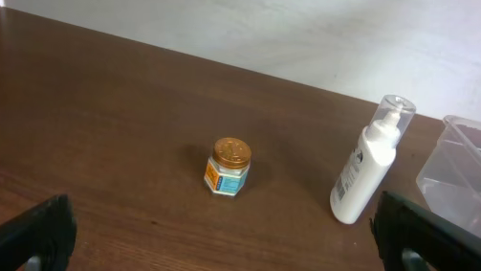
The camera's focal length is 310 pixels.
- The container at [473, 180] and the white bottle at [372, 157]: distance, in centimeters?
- I get 12.3 centimeters.
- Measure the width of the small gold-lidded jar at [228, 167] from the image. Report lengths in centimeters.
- Around 4.1 centimeters, I'd say.
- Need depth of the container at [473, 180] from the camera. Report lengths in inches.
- It's about 12.2 inches away.
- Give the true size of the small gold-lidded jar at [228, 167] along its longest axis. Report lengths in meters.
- I'd say 0.060 meters.
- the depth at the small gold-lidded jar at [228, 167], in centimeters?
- Approximately 30.3 centimeters.
